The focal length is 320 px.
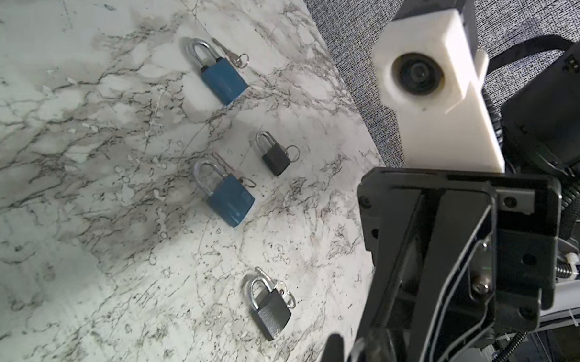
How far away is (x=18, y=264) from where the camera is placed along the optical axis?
0.208 metres

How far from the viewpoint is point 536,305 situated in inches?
5.21

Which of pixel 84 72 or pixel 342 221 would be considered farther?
pixel 342 221

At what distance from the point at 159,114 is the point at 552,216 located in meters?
0.302

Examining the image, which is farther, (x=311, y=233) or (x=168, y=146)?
(x=311, y=233)

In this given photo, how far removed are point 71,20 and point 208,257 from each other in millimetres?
205

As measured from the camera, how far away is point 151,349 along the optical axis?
9.21 inches

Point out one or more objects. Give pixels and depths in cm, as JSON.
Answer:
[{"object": "smaller black padlock", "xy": [274, 159], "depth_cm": 38.8}, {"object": "blue padlock", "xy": [220, 76], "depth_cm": 36.3}]

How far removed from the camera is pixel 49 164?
0.775 ft

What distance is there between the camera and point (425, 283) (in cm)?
11.5

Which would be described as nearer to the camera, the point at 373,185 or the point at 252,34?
the point at 373,185

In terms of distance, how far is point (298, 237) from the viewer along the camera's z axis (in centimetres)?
37.8

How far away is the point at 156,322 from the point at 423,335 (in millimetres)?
195

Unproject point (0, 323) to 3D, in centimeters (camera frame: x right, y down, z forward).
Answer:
(-14.1, 6.6, 19.4)

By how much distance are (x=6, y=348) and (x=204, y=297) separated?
109 millimetres

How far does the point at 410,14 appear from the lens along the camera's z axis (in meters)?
0.119

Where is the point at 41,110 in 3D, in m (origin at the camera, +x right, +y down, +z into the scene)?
(-0.159, -0.044, 0.246)

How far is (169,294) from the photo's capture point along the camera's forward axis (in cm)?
25.5
